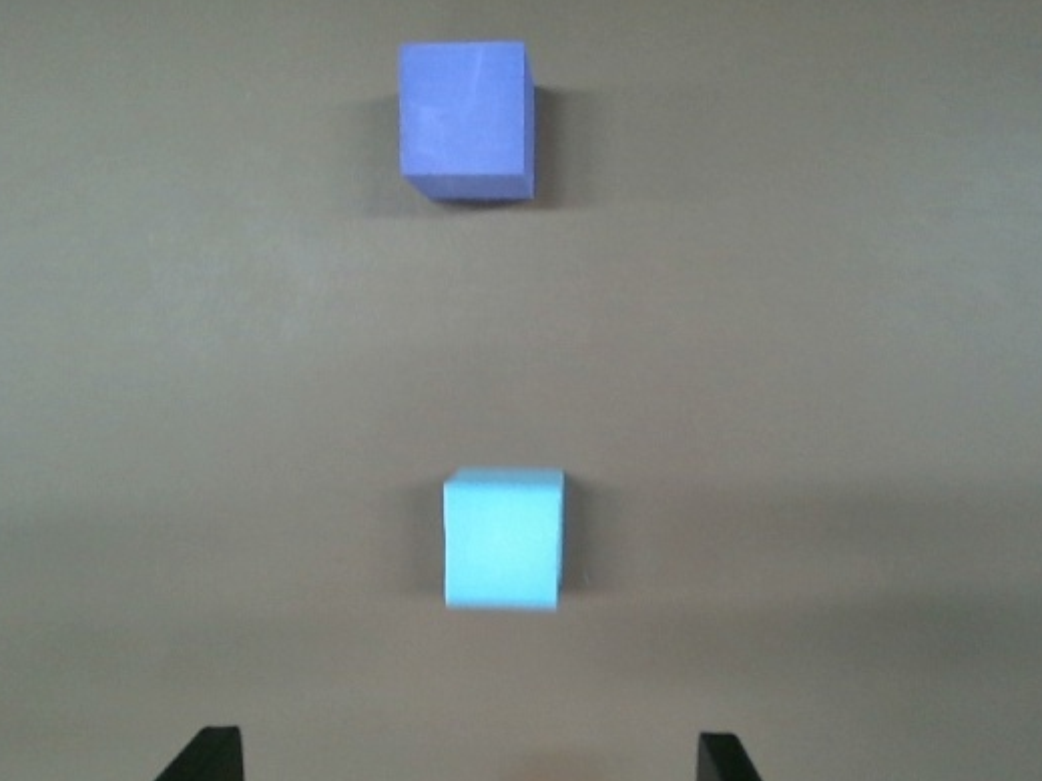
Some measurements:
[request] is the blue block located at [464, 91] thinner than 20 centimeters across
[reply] yes
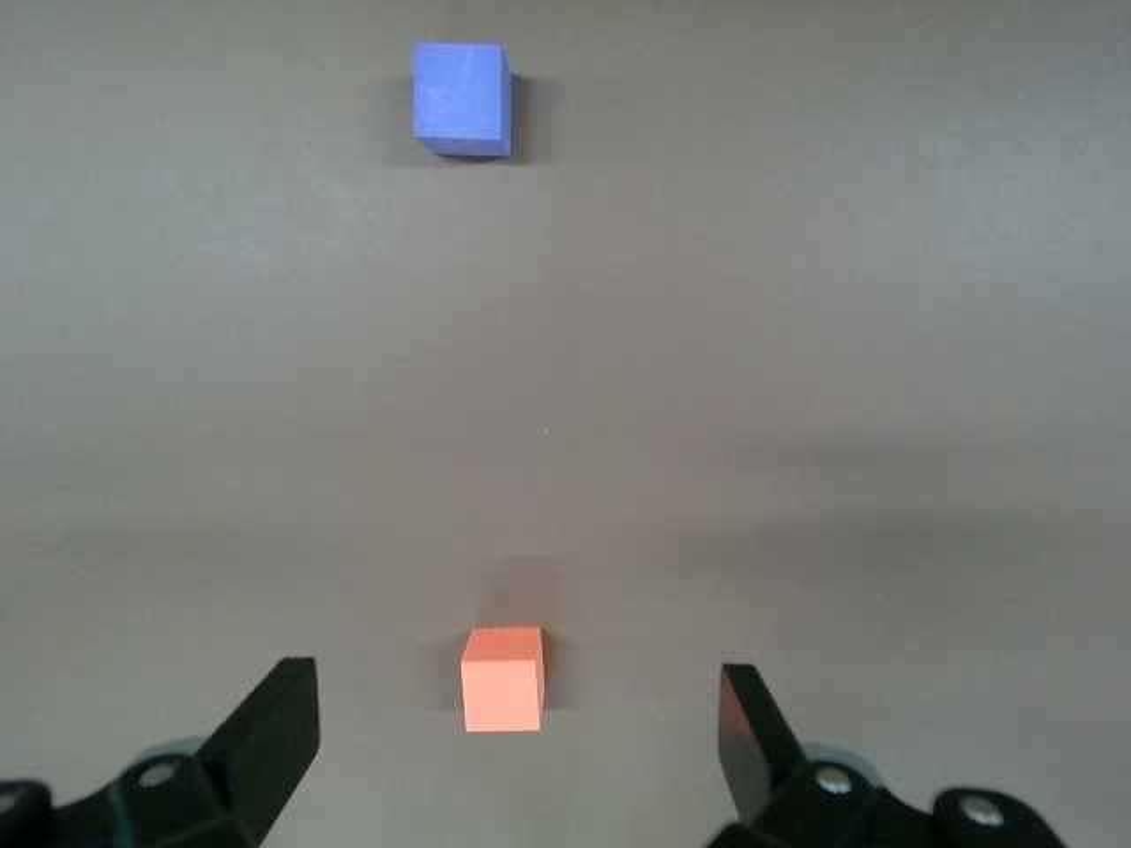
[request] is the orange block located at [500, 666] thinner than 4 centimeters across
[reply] no
